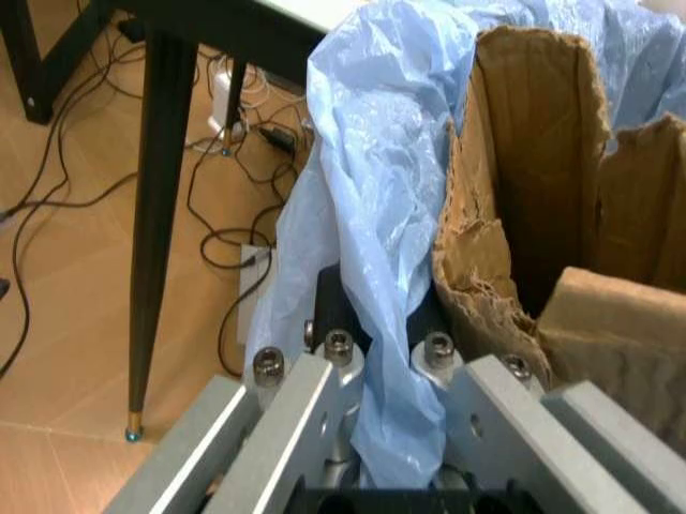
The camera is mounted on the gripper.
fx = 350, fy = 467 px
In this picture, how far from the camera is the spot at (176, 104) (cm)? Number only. 35.2
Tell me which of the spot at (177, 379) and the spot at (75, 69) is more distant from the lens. spot at (75, 69)
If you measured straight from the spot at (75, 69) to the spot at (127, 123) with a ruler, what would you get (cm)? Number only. 24.7
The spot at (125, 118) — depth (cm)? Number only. 115.1
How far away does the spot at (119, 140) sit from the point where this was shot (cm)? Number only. 109.9
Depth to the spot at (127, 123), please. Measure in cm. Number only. 114.0
